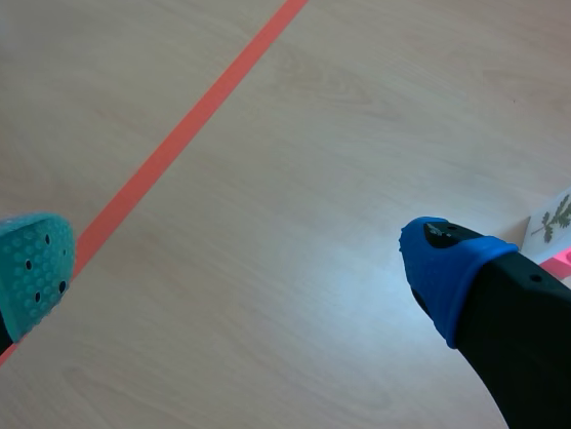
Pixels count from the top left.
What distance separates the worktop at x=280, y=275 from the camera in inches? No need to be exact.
12 inches
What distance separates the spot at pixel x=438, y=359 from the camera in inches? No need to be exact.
11 inches
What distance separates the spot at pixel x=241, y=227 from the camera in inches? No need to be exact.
13 inches
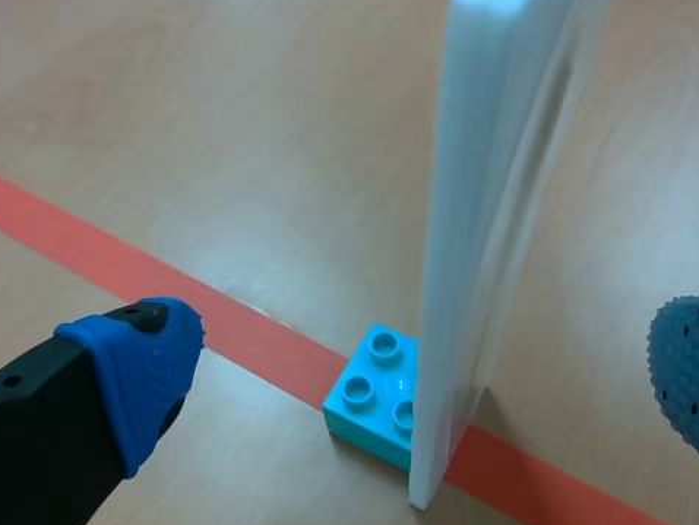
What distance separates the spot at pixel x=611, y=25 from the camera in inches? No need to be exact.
11 inches
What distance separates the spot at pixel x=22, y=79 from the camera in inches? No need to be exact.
10 inches
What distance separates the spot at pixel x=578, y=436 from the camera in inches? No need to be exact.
6 inches
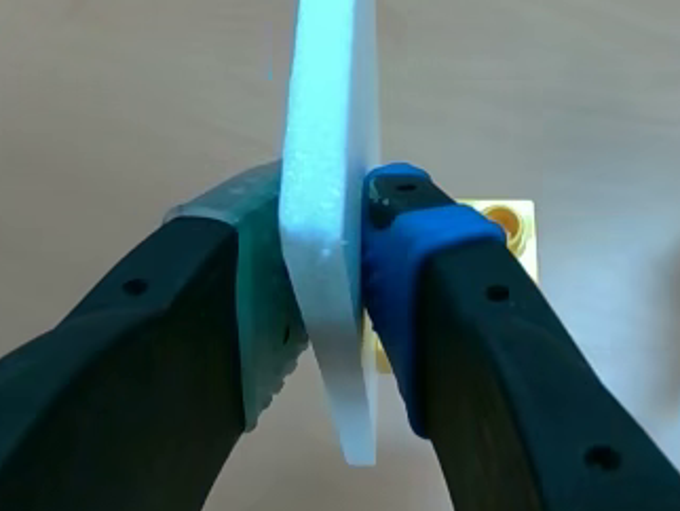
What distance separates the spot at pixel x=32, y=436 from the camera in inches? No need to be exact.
3 inches
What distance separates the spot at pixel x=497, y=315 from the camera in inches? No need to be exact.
3 inches
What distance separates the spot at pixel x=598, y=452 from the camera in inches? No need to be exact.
3 inches
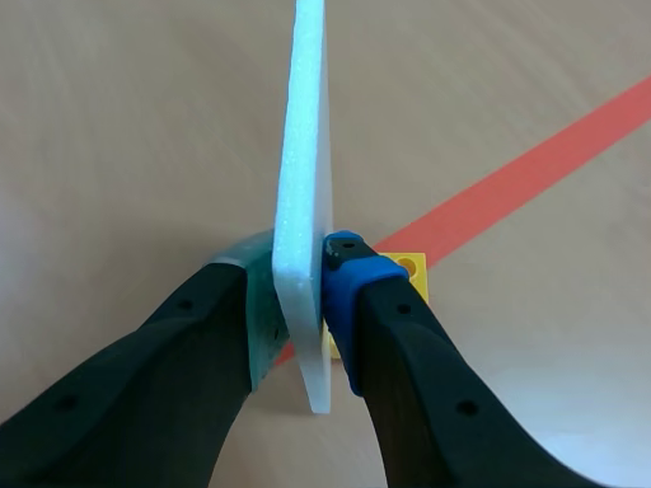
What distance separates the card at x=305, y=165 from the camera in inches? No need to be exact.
4 inches
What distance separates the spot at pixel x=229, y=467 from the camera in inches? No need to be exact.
7 inches
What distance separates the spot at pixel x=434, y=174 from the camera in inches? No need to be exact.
9 inches
